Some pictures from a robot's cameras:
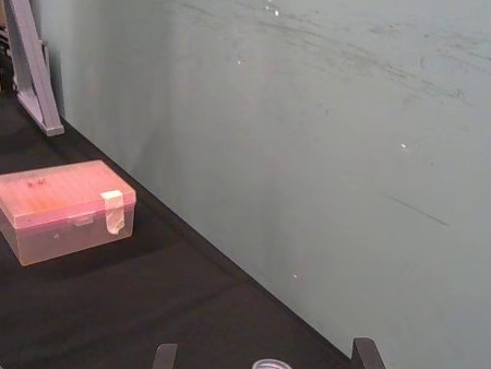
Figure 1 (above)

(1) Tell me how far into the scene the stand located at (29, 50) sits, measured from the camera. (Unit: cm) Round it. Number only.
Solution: 59
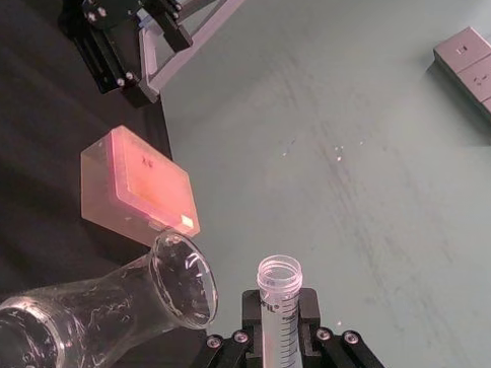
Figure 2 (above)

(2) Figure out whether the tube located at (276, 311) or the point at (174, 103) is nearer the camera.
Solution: tube located at (276, 311)
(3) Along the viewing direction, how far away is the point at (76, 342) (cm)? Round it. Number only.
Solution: 18
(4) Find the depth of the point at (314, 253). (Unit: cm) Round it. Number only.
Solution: 80
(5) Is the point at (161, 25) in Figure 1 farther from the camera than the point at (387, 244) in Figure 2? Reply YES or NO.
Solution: YES
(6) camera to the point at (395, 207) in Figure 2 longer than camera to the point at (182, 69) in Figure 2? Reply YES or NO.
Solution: NO
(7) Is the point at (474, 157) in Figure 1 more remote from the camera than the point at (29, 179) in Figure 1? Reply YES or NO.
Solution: YES
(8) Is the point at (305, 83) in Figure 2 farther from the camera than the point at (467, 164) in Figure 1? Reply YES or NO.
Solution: YES
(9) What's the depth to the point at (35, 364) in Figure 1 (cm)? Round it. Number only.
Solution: 30
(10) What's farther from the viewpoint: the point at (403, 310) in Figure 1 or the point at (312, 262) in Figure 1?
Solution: point at (312, 262) in Figure 1
